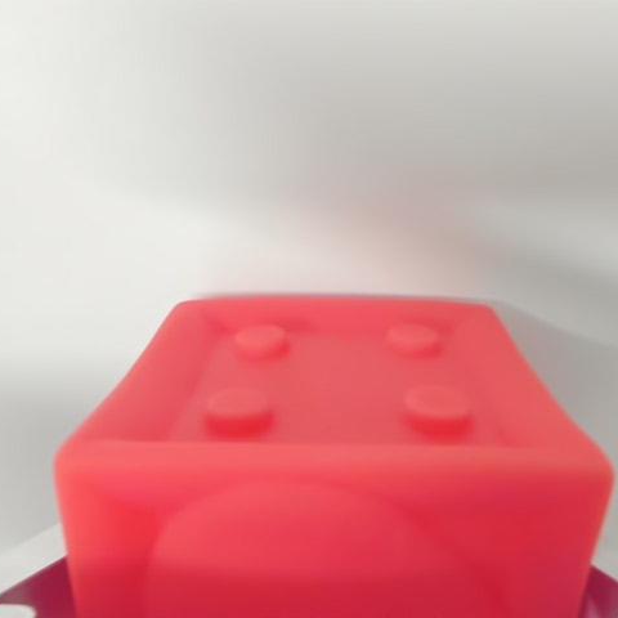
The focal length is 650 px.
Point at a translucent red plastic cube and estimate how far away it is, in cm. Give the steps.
Location: (298, 457)
Edge pixels: (58, 457), (603, 457)
Span in the image = 603 − 58 = 545 px
True span ≈ 5.7 cm
Distance = focal length × true span / span in the image = 650 × 5.7 / 545 = 6.8 cm
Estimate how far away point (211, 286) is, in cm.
11.6
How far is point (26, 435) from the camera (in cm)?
12.5
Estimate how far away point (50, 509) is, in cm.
13.0
